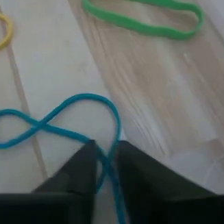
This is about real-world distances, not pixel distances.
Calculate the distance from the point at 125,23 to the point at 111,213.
Just about 106 mm.
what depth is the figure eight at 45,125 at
Approximately 110 mm.
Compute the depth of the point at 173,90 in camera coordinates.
Close to 125 mm.
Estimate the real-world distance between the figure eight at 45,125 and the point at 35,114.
Just about 9 mm.
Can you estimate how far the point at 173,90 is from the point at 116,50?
They're about 39 mm apart.
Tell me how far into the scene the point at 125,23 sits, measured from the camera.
Looks like 136 mm.
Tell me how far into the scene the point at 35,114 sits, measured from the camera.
I'd estimate 113 mm.
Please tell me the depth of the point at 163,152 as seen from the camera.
Close to 113 mm.
